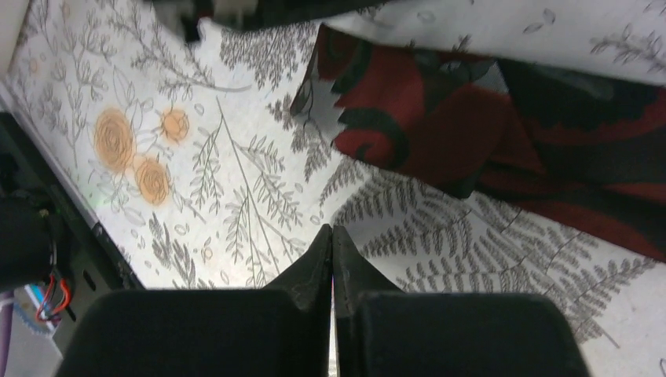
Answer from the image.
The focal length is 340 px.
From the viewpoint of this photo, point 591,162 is 0.102m away.
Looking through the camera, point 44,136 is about 0.243m away.
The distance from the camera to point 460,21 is 0.121m.
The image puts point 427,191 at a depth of 0.134m.
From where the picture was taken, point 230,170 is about 0.175m away.
